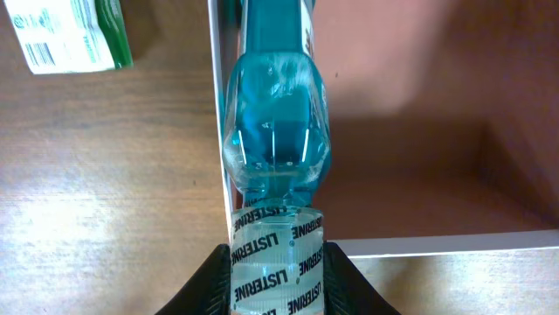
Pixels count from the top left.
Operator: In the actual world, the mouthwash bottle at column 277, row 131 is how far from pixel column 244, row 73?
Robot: 2.0 centimeters
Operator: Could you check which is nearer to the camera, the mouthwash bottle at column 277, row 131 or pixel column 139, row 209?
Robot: the mouthwash bottle at column 277, row 131
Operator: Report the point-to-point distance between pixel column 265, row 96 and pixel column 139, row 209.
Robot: 20.4 centimeters
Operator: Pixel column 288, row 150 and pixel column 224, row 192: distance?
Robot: 16.7 centimeters
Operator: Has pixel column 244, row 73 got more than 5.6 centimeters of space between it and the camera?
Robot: yes
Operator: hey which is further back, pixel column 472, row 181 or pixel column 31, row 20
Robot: pixel column 472, row 181
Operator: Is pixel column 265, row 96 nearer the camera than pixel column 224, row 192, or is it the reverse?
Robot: pixel column 265, row 96
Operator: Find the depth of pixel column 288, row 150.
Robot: 8.0 centimeters
